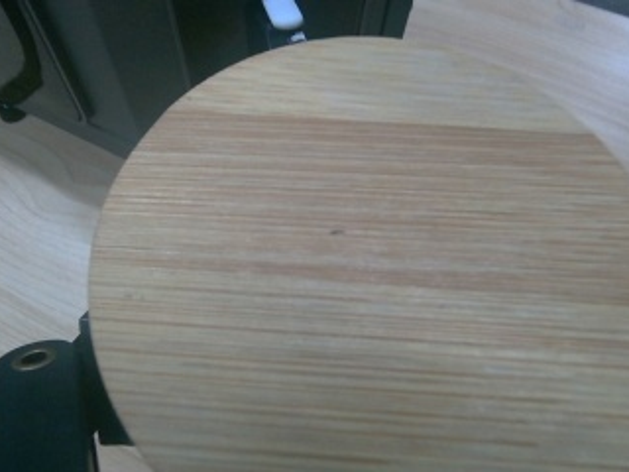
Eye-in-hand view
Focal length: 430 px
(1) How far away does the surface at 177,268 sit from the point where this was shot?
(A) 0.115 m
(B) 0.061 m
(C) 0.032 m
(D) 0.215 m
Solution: (B) 0.061 m
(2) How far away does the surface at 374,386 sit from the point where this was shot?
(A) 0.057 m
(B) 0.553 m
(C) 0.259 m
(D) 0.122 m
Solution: (A) 0.057 m
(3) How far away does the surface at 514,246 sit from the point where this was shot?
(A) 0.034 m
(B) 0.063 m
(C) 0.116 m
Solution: (B) 0.063 m
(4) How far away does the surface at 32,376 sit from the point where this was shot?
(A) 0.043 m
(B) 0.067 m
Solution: (B) 0.067 m
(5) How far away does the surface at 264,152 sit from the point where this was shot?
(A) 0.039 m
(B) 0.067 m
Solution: (B) 0.067 m
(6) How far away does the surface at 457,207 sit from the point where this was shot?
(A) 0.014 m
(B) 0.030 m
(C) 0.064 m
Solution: (C) 0.064 m
